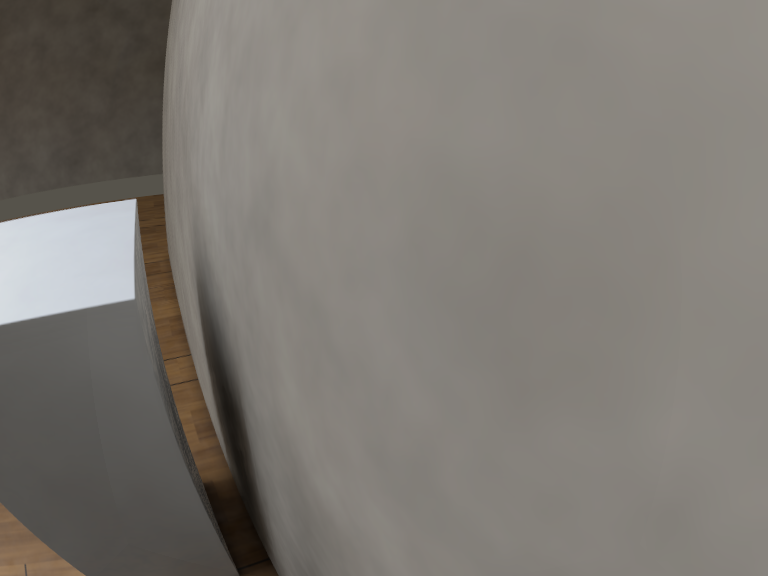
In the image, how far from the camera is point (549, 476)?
0.07 m

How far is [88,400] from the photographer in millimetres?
294

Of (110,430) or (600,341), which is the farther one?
(110,430)

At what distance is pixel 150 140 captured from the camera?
10.000 ft

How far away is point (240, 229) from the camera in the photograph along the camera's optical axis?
0.26 metres

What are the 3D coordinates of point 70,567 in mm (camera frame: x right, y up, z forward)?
(-786, -701, 525)

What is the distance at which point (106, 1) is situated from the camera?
2057 millimetres

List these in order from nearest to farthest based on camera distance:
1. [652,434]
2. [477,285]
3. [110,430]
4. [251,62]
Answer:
1. [652,434]
2. [477,285]
3. [251,62]
4. [110,430]

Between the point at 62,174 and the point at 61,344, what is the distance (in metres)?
3.88

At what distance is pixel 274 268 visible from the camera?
0.676ft

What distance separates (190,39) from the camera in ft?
1.61

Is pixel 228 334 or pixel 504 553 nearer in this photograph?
pixel 504 553

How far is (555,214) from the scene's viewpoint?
0.06m

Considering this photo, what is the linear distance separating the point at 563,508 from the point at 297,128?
16.6 cm

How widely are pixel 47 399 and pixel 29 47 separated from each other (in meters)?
3.97

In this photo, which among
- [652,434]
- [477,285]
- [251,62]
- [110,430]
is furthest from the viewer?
[110,430]

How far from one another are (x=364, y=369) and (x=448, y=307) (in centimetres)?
5.4

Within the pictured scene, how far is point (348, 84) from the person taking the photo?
0.375 ft

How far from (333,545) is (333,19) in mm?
304

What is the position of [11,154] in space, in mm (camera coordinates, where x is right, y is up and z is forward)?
(-3541, 1269, 2187)

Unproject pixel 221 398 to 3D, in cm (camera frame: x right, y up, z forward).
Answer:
(-28.9, -19.6, 61.2)

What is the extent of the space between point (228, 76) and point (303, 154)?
181mm

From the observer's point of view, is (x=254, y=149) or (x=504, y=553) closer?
(x=504, y=553)
